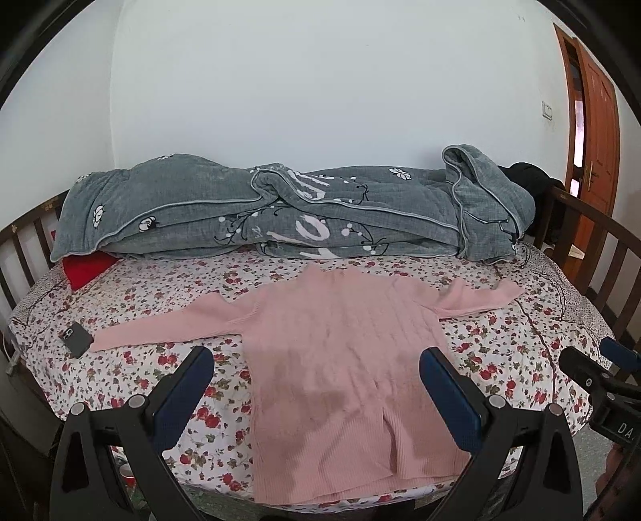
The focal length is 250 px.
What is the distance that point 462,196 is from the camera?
2.104ft

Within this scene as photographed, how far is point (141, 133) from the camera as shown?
76.2 centimetres

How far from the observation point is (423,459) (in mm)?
243

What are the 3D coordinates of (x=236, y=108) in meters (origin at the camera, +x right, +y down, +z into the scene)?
(-0.311, -0.667, 0.759)

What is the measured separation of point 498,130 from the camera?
2.487 feet

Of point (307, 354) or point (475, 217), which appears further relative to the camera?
point (475, 217)

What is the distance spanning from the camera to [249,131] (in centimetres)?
81.5

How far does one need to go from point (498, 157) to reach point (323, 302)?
1097 mm

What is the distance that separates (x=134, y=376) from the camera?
33.4 centimetres

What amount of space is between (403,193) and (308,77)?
0.581 meters

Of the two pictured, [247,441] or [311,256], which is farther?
[311,256]

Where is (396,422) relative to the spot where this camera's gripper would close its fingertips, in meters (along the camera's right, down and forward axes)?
(0.109, 0.162, 0.153)

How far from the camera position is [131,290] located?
1.885 feet

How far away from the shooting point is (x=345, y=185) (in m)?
0.769

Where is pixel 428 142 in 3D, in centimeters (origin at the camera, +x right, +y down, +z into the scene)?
(46.6, -56.6, 83.2)

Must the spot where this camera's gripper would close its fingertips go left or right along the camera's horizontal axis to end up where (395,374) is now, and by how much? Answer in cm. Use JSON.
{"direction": "right", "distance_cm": 12.4}

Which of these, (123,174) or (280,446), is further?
(123,174)

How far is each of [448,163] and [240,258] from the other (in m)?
0.751

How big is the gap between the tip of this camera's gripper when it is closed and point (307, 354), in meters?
0.276

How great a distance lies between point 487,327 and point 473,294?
0.106 m

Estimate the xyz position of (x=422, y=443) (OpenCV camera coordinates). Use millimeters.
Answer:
(147, 229, 262)

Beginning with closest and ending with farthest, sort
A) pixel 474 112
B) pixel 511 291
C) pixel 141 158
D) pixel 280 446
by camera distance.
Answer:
pixel 280 446 → pixel 511 291 → pixel 474 112 → pixel 141 158

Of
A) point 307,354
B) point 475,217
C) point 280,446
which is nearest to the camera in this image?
point 280,446

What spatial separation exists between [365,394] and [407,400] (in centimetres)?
6.5

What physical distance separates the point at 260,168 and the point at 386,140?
1.672 ft

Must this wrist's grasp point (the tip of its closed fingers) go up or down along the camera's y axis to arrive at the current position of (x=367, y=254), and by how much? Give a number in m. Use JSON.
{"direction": "up", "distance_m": 0.105}

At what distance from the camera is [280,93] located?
2.419ft
